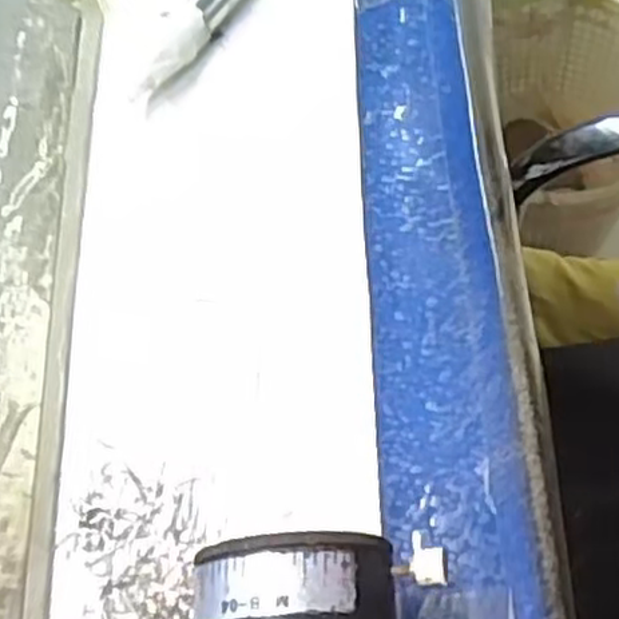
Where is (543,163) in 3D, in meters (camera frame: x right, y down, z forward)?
(0.125, -0.077, 0.465)

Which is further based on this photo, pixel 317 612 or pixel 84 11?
pixel 84 11

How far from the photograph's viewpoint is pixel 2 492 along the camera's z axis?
0.859ft

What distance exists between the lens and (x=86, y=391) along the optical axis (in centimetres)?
29.0

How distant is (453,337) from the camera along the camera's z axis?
0.28 meters

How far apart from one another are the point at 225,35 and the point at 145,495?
17.2 cm

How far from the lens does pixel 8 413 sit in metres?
0.27

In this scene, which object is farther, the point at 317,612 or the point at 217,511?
the point at 217,511

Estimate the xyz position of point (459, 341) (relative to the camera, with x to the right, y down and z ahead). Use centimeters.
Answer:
(4.7, 1.0, 27.4)

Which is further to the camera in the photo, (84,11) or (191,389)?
(84,11)

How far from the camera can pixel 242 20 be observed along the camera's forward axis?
0.34m

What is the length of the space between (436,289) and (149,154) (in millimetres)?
114

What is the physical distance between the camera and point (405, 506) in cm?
25.7

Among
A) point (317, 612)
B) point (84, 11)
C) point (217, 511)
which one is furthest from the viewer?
point (84, 11)

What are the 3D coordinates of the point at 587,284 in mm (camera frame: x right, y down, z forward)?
(178, -16, 551)

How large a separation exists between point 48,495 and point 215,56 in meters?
0.17

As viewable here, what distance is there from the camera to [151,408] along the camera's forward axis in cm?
28.3

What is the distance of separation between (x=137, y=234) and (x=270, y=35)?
0.301ft

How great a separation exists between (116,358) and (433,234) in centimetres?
10.9

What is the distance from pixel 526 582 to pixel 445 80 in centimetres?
17.4

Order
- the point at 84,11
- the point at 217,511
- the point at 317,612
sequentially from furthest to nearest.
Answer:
the point at 84,11
the point at 217,511
the point at 317,612

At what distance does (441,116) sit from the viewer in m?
0.31

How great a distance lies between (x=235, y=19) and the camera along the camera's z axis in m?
0.34
